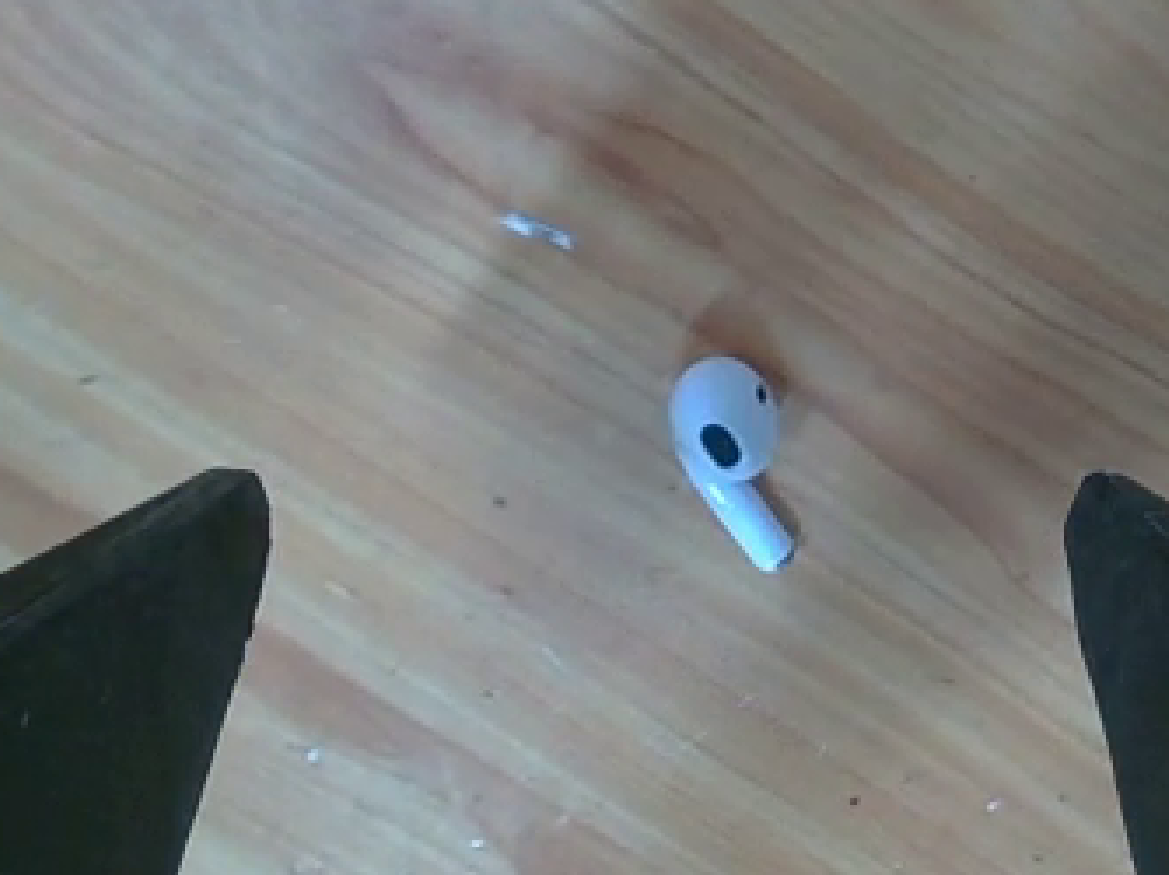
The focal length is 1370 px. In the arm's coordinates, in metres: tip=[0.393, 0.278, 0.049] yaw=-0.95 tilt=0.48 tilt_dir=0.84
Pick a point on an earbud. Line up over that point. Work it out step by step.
Earbud: pixel (719, 404)
Where the gripper would land: (687, 431)
Error right in the picture ≈ 0.004 m
Error up in the picture ≈ 0.003 m
Picture right, in the arm's axes = (cos(yaw), sin(yaw)) = (cos(-0.95), sin(-0.95)) = (0.582, -0.813)
Picture up, in the arm's axes = (-sin(yaw), cos(yaw)) = (0.813, 0.582)
Move = error right × picture right + error up × picture up = 0.004 × (0.582, -0.813) + 0.003 × (0.813, 0.582) = (0.005, -0.002) m
New position = tip + move = (0.393, 0.278) + (0.005, -0.002) = (0.398, 0.276) m
Distance to move = √(0.005² + (-0.002)²) = 0.005 m
Lined up before the move (within 0.02 m)? 0.005 < 0.02, so yes
